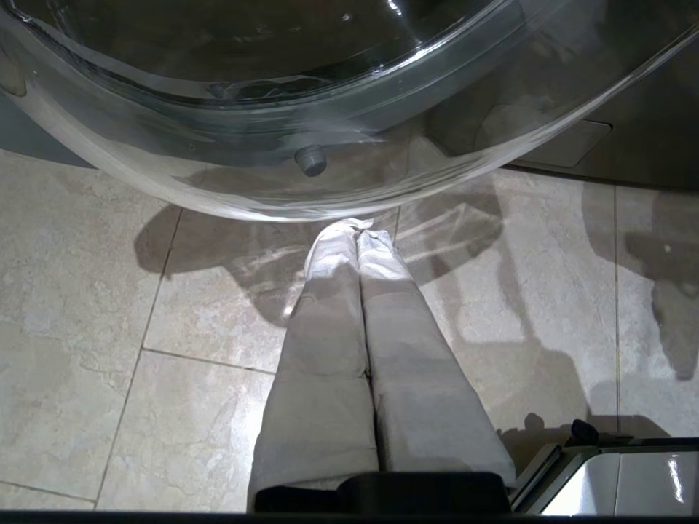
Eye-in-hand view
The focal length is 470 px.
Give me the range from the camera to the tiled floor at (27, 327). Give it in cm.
68 cm.
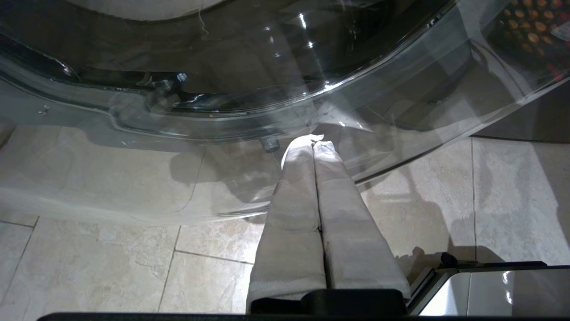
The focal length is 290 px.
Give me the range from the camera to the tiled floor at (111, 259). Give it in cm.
68 cm.
